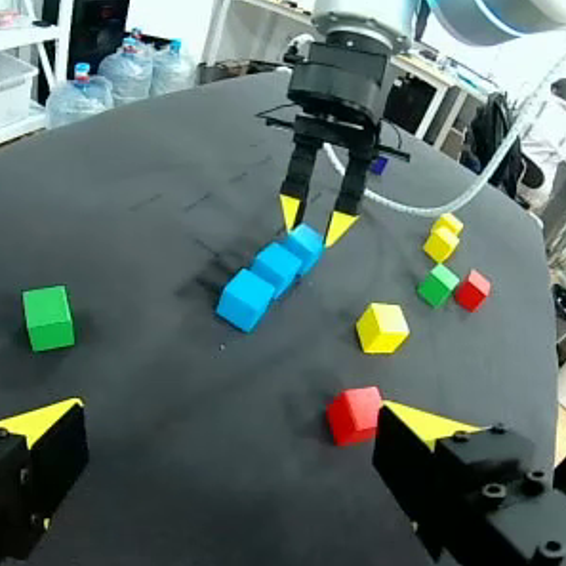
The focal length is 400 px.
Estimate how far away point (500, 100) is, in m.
1.093
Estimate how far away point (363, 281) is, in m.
0.386
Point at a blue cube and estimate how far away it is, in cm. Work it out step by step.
Pixel: (246, 294)
Edge pixels: (231, 321), (260, 276)
Span in the image = sqrt((260 - 231)^2 + (321 - 276)^2) = 54 px
Actual span: about 4.0 cm
Depth = focal length * actual span / span in the image = 400 * 4.0 / 54 = 29.6 cm
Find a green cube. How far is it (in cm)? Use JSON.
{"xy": [48, 317], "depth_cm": 23.7}
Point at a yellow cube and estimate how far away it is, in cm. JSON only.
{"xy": [384, 328], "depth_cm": 30.2}
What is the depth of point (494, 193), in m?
0.690
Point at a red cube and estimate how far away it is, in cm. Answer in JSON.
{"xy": [353, 412], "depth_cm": 24.0}
